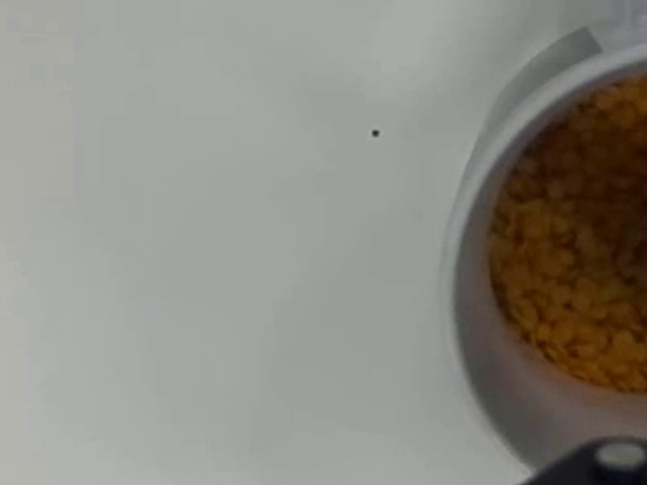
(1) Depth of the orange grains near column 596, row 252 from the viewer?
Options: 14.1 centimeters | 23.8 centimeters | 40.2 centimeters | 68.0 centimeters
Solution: 23.8 centimeters
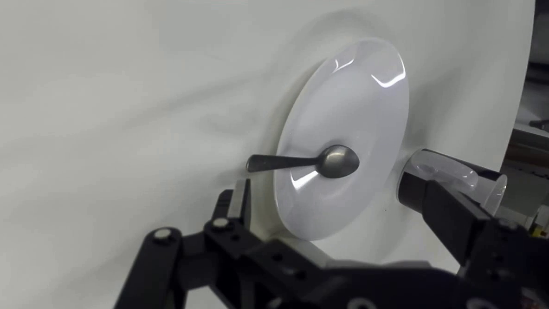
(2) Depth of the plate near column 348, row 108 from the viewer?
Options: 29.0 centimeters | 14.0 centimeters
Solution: 29.0 centimeters
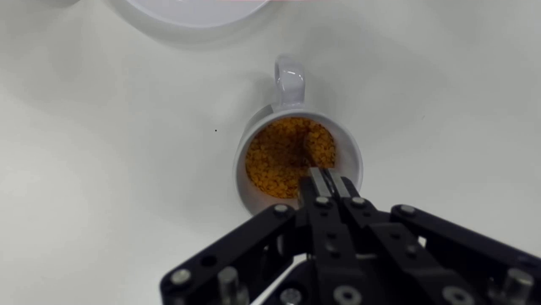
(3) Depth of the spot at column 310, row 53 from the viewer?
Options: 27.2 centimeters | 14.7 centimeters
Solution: 27.2 centimeters
